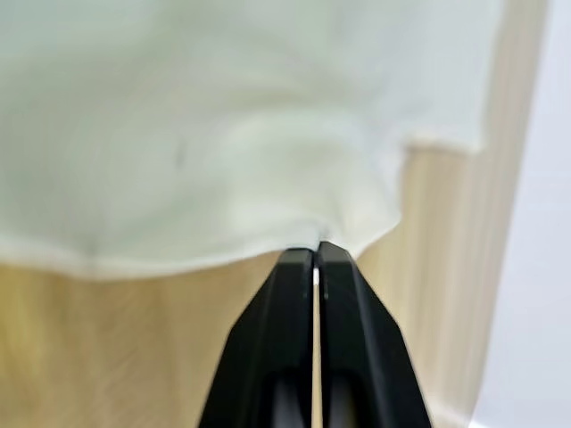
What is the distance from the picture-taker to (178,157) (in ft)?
0.387

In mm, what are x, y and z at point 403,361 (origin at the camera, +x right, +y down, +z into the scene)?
(24, 28, 57)

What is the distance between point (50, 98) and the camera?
0.340 feet

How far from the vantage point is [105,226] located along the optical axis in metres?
0.110

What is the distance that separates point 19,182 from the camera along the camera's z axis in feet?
0.334

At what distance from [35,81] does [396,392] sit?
153 mm

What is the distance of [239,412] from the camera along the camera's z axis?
0.052m

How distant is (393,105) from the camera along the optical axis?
7.86 inches

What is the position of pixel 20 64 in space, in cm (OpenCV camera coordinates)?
(-10.0, -6.0, 9.7)

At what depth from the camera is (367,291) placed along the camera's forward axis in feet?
0.226

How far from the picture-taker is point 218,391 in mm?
55

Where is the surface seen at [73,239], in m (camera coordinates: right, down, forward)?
(-0.085, 0.005, 0.106)

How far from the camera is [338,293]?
6.6cm
